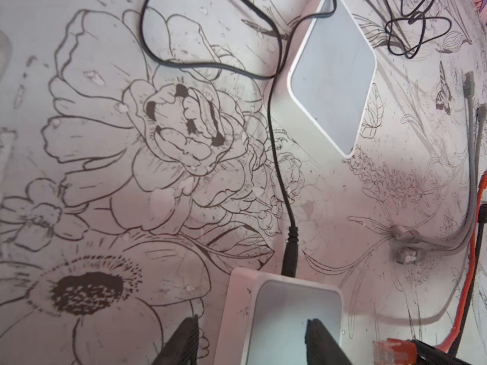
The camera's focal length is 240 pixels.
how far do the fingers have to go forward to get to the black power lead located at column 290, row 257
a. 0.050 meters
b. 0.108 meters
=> a
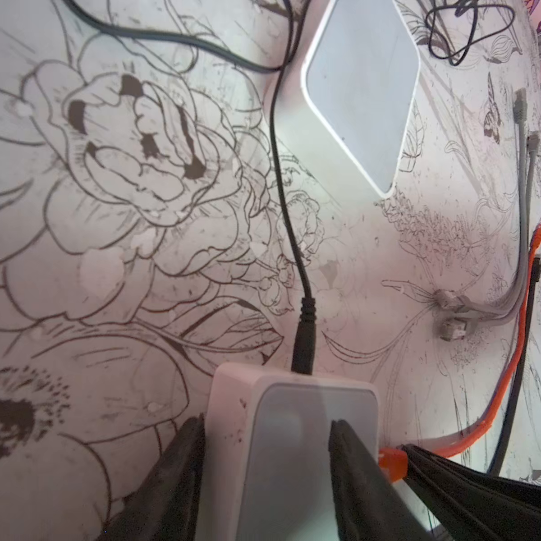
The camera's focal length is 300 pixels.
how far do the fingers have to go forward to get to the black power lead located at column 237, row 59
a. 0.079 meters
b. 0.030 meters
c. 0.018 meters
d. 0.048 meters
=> a
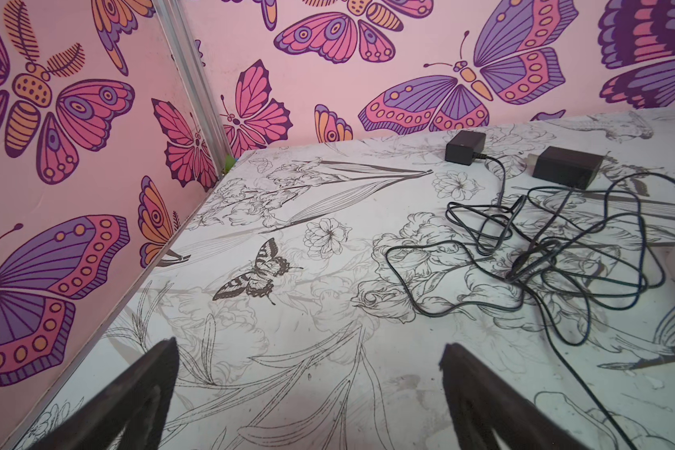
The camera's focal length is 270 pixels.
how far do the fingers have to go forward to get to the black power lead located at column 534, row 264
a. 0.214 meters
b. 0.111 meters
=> b
